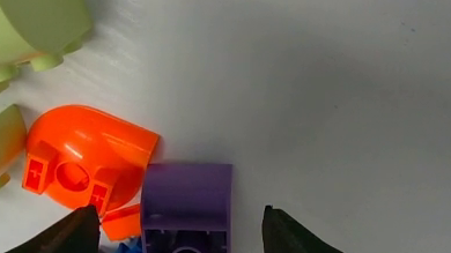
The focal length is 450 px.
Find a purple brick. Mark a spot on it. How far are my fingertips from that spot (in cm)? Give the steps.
Where the fingertips would meet: at (179, 221), depth ~ 14.9 cm
Purple brick: at (186, 198), depth ~ 15.5 cm
Forward = object depth - fingertip depth = 15.5 - 14.9 = 0.6 cm
Right of the fingertips ~ 0.2 cm
Down from the fingertips ~ -0.7 cm
Straight-line distance = sqrt(forward**2 + right**2 + down**2) = sqrt(0.6**2 + 0.2**2 + (-0.7)**2) = 0.9 cm
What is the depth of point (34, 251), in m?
0.106
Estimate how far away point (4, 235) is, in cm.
20.3
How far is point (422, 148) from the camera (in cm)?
15.4
